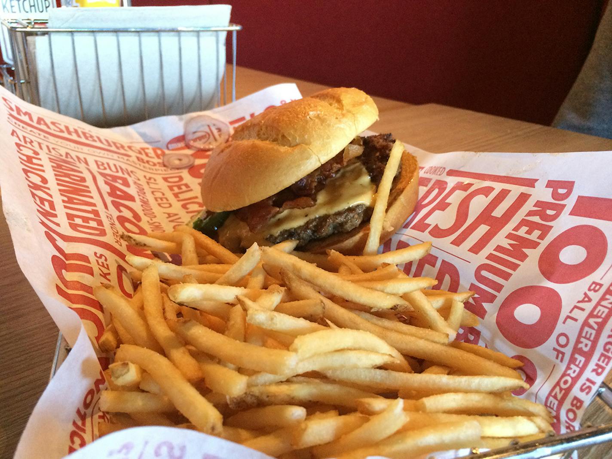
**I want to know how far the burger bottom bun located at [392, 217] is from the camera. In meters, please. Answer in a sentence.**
The burger bottom bun located at [392, 217] lies at roughly 0.316 meters from the camera.

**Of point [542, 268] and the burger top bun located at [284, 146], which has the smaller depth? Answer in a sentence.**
Measured from the camera, the closer of point [542, 268] and the burger top bun located at [284, 146] is point [542, 268].

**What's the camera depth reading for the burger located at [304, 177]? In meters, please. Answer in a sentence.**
In camera coordinates, the burger located at [304, 177] has a depth of 0.314 meters.

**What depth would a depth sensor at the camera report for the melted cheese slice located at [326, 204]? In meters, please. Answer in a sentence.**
Seen from the camera, the melted cheese slice located at [326, 204] lies at a depth of 0.317 meters.

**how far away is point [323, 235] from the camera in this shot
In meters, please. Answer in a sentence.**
In this image, the depth of point [323, 235] is roughly 0.313 meters.

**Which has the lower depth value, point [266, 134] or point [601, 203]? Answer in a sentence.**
Between point [266, 134] and point [601, 203], the one that comes first in depth is point [601, 203].

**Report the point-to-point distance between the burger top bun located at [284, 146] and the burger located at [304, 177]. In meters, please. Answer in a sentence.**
In the real scene, the burger top bun located at [284, 146] and the burger located at [304, 177] are separated by 0.020 meters, point to point.

